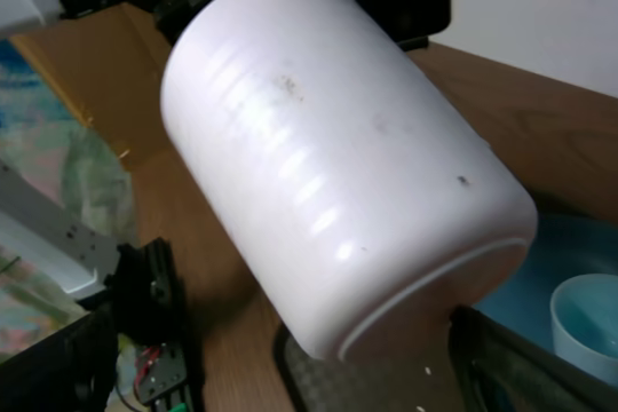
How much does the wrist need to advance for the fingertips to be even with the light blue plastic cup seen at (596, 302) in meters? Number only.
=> 0.185
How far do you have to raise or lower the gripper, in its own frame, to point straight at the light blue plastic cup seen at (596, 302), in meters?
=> 0.138 down
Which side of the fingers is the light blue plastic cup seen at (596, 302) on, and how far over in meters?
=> 0.278 right
